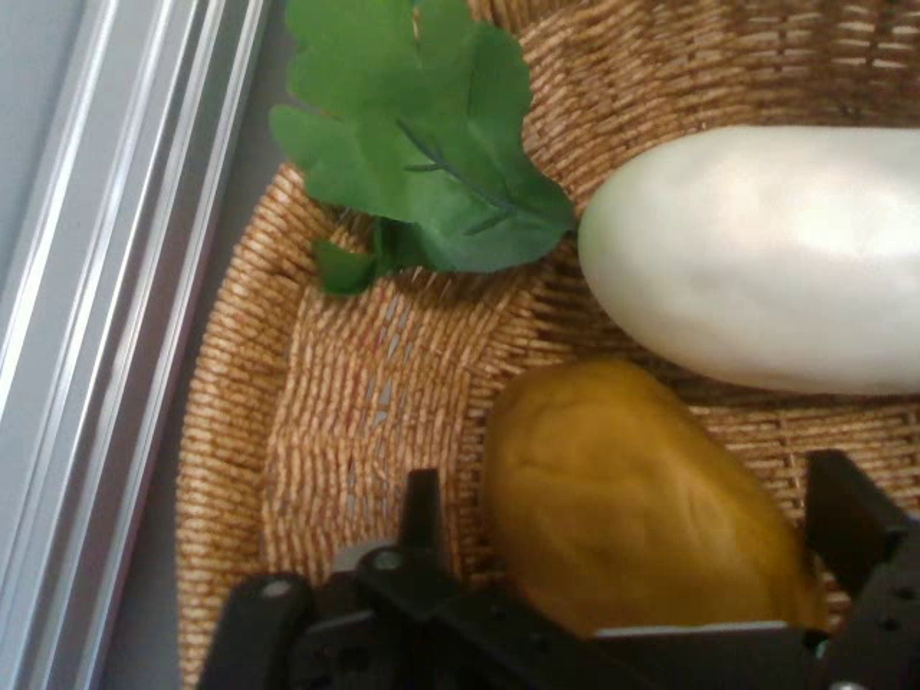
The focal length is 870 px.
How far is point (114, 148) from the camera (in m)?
0.399
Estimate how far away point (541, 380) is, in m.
0.205
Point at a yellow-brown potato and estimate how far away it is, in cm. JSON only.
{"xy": [633, 503], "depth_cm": 17.4}
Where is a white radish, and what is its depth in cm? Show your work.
Position in the image: (762, 259)
Edges: (748, 127), (748, 385)
Size in the image = 385 − 127 = 258 px
Physical size ≈ 5.7 cm
Distance = focal length × physical size ÷ size in the image = 870 × 5.7 ÷ 258 = 19.2 cm
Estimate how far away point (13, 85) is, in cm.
41.3
